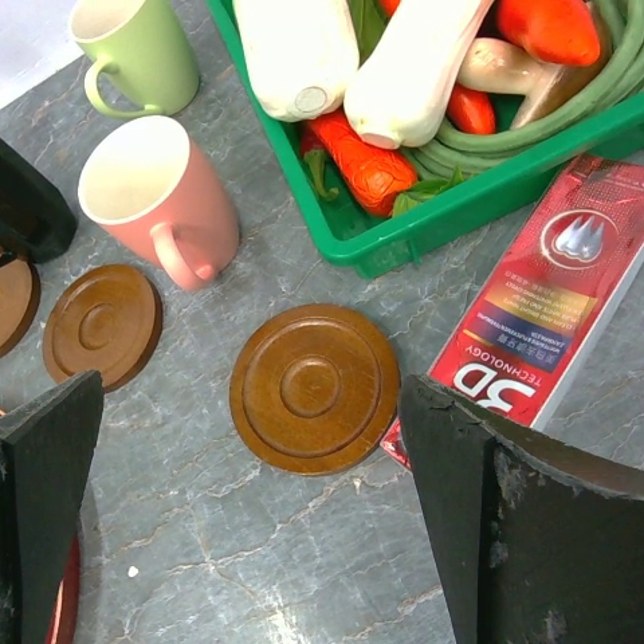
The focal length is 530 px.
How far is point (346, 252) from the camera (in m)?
0.29
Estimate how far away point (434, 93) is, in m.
0.30
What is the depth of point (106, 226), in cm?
32.3
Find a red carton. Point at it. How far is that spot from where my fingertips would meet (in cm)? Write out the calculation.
Where the fingertips would meet: at (247, 386), depth ≈ 14.9 cm
Red carton: at (554, 289), depth ≈ 26.4 cm
Ahead = object depth − fingertip depth = 26.4 − 14.9 = 11.5 cm
Right of the fingertips ≈ 15.3 cm
Down from the fingertips ≈ -3.5 cm
Straight-line distance = √(ahead² + right² + down²) = √(11.5² + 15.3² + (-3.5)²) = 19.5 cm
